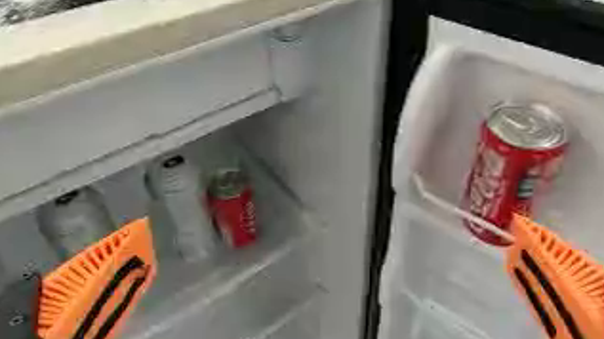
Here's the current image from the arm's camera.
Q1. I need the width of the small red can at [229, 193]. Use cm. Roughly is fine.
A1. The small red can at [229, 193] is roughly 6 cm across.

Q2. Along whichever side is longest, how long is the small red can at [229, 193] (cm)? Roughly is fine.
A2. Tip to tip, the small red can at [229, 193] measures about 11 cm.

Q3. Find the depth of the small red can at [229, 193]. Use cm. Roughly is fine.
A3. Judging by eye, the small red can at [229, 193] is 56 cm from the camera.

